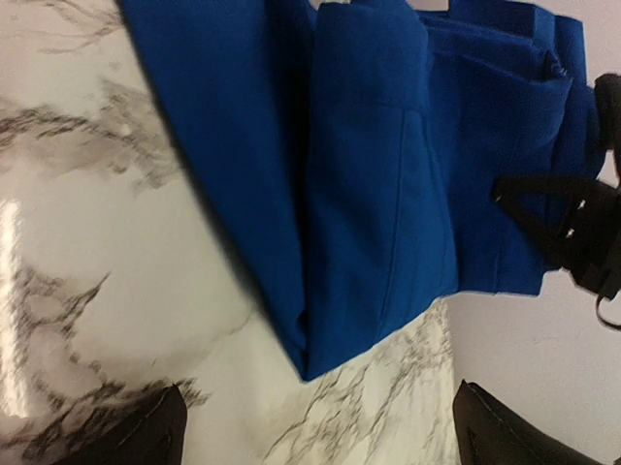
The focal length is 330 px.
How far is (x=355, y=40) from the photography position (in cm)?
11.5

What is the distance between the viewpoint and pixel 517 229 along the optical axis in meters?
0.21

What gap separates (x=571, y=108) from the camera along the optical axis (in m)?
0.16

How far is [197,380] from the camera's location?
0.356 ft

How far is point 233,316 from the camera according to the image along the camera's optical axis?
0.13 m

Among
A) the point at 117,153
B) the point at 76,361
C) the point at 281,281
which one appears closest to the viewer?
the point at 76,361

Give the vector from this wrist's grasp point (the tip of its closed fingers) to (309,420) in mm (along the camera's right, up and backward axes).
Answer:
(-5, -46, -66)

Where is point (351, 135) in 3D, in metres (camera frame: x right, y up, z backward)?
(0.014, 0.041, -0.125)

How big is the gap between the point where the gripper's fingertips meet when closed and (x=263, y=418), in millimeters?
54

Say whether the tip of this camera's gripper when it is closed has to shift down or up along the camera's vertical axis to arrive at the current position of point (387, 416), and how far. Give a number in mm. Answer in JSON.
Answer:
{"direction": "down", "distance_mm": 101}

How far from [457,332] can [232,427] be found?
0.61 meters

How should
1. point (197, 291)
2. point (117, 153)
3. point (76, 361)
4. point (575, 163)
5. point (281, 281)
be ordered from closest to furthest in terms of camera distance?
point (76, 361) < point (117, 153) < point (197, 291) < point (281, 281) < point (575, 163)

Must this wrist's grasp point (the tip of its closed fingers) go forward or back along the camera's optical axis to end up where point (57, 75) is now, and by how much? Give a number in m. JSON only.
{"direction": "back", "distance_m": 0.017}

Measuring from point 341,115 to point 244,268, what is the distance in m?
0.08

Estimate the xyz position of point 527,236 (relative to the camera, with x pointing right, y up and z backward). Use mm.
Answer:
(153, 2, -204)

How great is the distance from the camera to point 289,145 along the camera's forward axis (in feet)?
0.49

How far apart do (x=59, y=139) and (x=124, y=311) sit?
0.06 meters

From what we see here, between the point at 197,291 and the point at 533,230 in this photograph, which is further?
the point at 533,230

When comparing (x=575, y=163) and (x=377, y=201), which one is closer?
(x=377, y=201)

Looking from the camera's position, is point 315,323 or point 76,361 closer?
point 76,361

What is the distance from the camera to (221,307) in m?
0.13

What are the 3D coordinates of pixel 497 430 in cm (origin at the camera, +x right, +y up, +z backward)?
(4.6, -4.9, -6.5)

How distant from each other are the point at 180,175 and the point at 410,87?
10.2cm

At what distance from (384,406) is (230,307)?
0.620ft

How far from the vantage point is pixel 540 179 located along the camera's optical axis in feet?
0.60

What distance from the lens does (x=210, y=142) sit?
0.13 m

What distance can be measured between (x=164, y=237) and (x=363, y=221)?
0.08 m
